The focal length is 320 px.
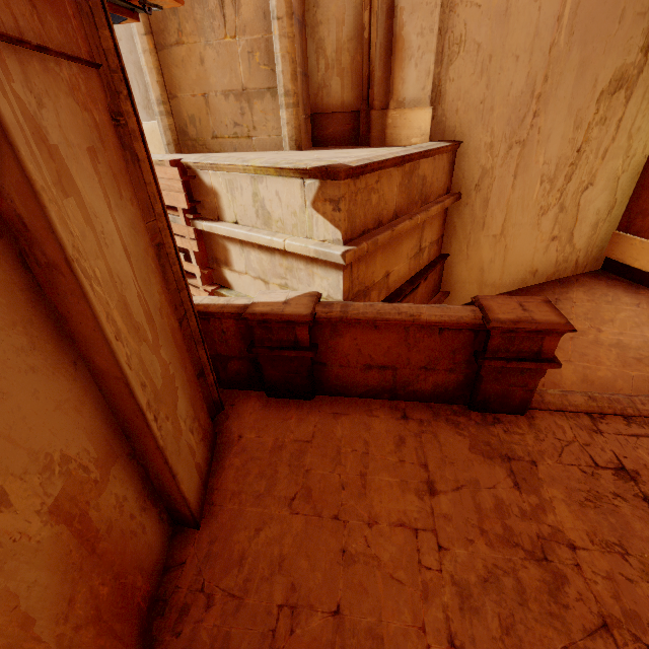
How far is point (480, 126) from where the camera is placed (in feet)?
19.2

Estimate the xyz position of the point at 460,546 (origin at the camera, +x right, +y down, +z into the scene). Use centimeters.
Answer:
(106, 172, 252)

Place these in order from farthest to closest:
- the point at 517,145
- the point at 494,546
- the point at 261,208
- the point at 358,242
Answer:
1. the point at 517,145
2. the point at 261,208
3. the point at 358,242
4. the point at 494,546

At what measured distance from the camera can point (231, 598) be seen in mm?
2295

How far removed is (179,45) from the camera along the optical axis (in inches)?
215

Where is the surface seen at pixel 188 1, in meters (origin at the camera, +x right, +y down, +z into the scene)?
(-2.15, -5.10, 5.12)

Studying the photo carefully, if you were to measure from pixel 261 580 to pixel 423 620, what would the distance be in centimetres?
115

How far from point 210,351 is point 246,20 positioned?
5.24 metres

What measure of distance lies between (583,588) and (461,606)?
0.88 meters

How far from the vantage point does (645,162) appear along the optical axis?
657cm

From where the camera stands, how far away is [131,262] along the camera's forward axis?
2.00 meters

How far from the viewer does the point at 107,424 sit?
1974 mm

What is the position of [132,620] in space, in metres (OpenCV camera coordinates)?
(-1.19, 1.83, 2.01)

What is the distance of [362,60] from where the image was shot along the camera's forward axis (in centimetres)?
563

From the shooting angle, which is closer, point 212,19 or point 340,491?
point 340,491

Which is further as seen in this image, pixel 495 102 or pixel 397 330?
pixel 495 102

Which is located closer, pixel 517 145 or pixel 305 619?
pixel 305 619

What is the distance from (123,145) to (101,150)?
51 cm

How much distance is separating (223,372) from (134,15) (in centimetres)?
354

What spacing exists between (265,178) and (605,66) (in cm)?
632

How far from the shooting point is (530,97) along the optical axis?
18.7 feet

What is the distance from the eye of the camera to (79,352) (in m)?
1.77

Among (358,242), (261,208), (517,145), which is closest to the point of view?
(358,242)
